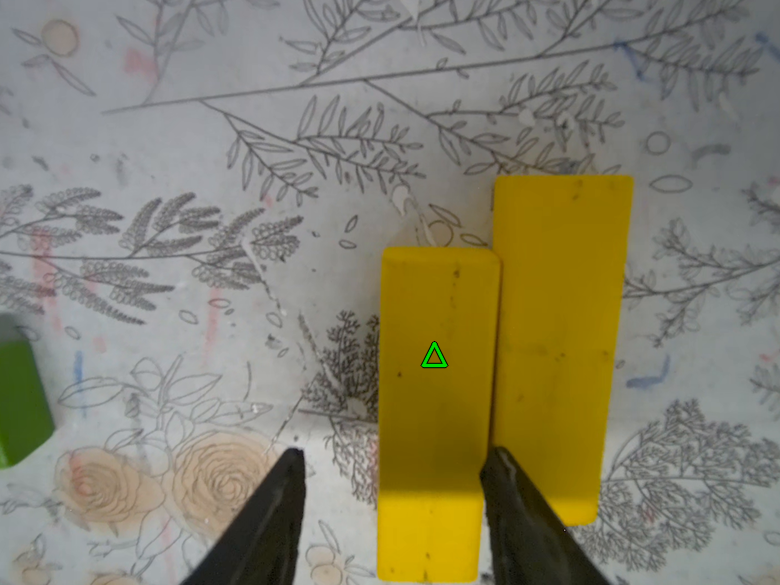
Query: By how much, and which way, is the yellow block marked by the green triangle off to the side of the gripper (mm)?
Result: right by 10 mm
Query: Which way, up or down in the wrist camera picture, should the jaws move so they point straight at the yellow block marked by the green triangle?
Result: up
